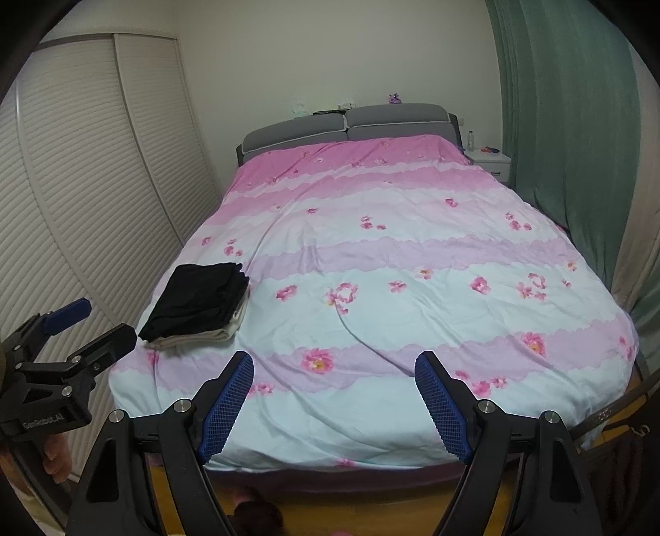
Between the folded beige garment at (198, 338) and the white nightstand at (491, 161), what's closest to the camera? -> The folded beige garment is closer to the camera.
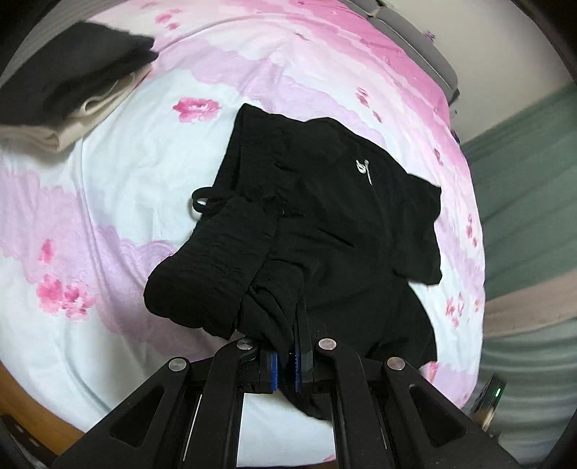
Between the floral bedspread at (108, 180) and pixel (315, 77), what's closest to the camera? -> The floral bedspread at (108, 180) is closer to the camera.
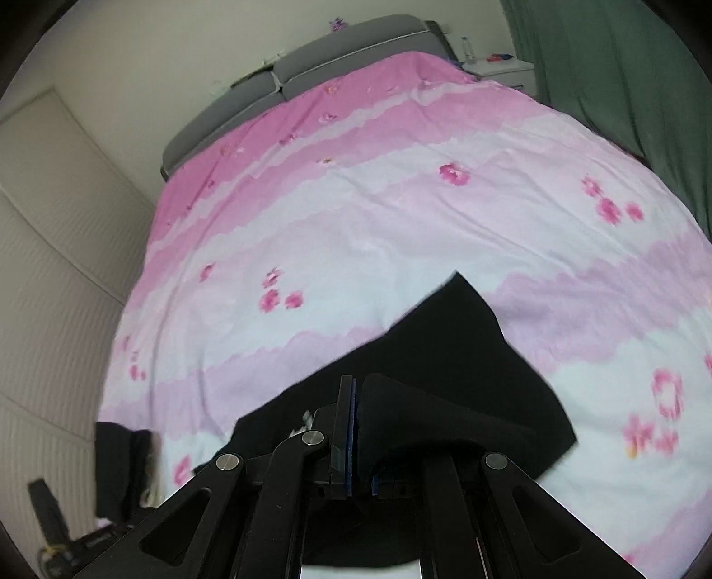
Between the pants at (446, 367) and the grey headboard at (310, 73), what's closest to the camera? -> The pants is closer to the camera.
